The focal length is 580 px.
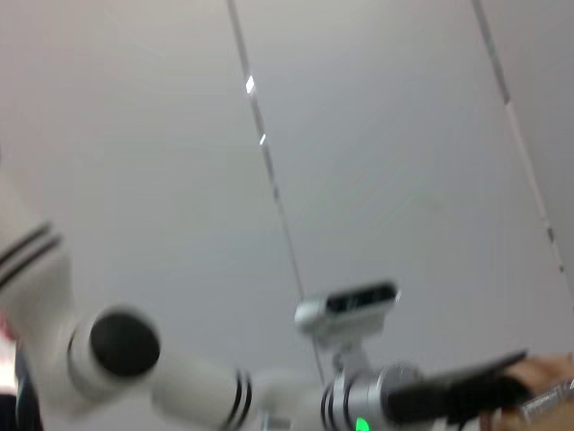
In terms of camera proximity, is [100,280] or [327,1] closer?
[100,280]

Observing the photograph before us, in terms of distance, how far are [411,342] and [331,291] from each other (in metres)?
0.14

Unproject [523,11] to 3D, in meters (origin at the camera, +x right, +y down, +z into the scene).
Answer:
(0.370, -0.320, 0.914)

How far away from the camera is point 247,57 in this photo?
959 millimetres

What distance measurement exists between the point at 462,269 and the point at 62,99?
680 mm

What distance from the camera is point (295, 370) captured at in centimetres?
86.1

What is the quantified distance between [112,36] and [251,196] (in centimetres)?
34.7

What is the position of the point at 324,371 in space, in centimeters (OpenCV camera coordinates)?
(5.6, 23.2, 86.6)

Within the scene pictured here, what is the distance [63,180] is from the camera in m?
0.90

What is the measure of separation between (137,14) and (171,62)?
9.9 centimetres

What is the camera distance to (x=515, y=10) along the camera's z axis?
36.36 inches

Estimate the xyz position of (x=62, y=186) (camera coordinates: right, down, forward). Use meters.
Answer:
(-0.341, -0.045, 0.899)

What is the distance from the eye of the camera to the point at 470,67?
0.98m

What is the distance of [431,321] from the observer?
2.910 feet

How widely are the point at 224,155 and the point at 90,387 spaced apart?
494 millimetres

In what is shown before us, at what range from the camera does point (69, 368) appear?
0.50 metres

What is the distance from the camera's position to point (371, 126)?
37.33 inches

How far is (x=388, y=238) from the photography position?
911mm

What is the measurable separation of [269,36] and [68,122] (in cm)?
35.1
